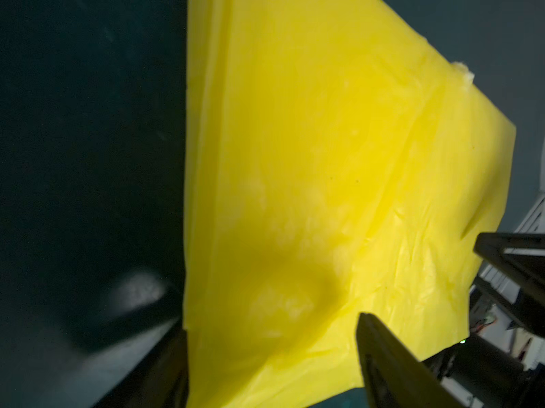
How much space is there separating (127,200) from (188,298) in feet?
0.125

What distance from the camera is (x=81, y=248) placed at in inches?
2.91

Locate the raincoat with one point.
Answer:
(310, 177)

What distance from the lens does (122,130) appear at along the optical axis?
0.070 meters

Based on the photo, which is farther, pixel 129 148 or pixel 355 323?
pixel 355 323

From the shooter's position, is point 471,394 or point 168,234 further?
point 471,394

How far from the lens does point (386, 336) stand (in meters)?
0.077

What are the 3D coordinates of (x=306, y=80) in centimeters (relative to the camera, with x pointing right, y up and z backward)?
(1.1, 3.6, -7.0)

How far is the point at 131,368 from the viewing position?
0.302 ft

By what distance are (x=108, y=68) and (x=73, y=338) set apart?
8.2 cm

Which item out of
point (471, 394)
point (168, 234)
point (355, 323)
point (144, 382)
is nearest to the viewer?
point (144, 382)

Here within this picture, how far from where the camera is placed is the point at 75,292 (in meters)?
0.076

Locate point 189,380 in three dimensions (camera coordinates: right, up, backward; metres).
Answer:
(-0.029, -0.059, -0.084)

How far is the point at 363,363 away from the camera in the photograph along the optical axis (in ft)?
0.283

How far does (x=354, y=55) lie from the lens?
2.92 inches

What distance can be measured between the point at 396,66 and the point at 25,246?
0.435 feet

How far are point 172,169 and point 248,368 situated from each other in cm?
8.3

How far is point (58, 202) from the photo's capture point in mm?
68
